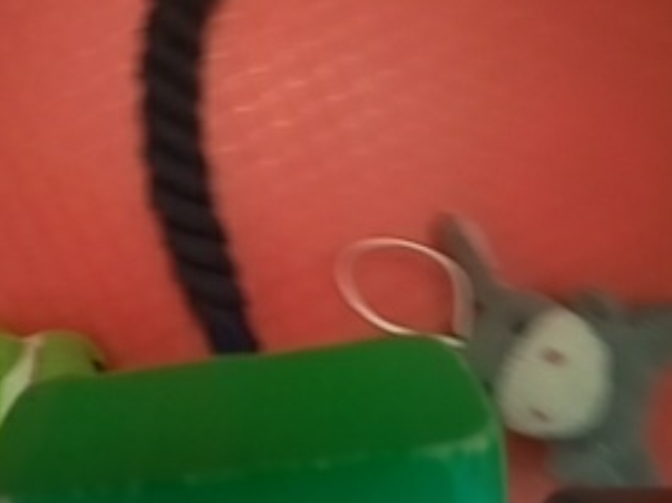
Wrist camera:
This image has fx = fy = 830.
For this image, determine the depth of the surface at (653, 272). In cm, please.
26.1 cm
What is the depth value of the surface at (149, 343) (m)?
0.244 m
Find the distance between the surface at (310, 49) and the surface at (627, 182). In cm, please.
10.3 cm
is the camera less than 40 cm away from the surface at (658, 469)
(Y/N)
Y
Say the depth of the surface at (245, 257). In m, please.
0.246 m
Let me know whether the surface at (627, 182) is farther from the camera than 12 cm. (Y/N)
Y
